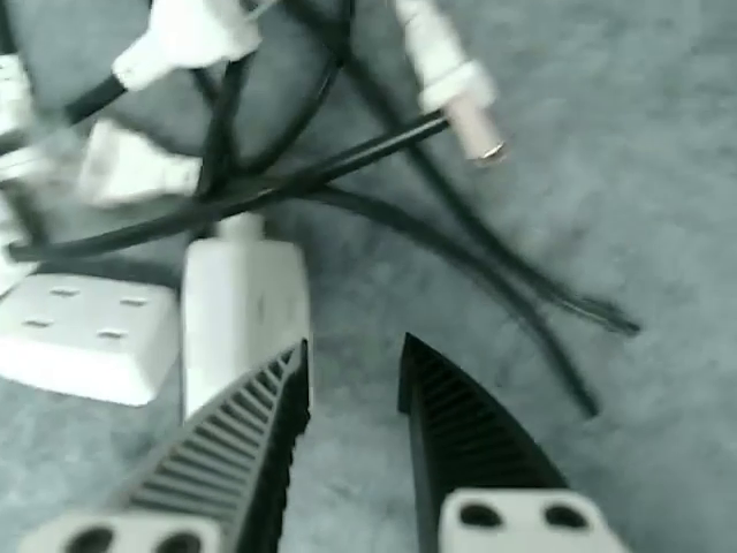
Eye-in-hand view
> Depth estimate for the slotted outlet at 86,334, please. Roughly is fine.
Approximately 14 cm.
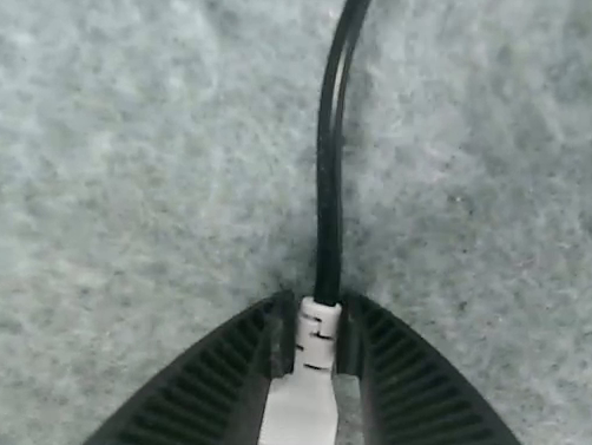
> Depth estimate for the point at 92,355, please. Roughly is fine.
Approximately 12 cm.
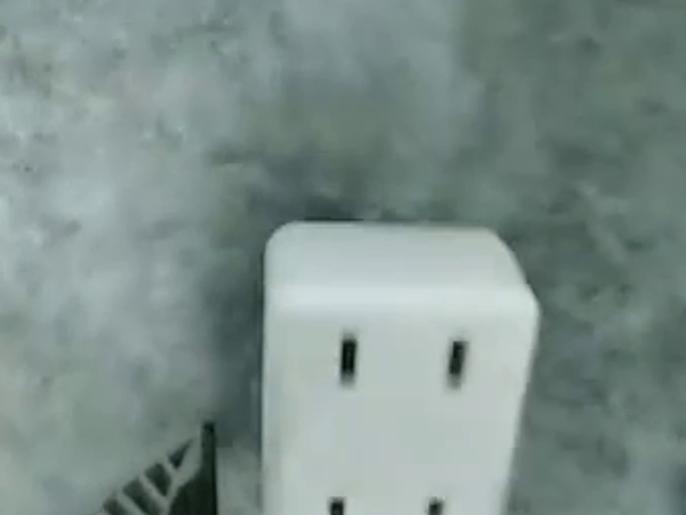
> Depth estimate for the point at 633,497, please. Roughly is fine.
Approximately 14 cm.
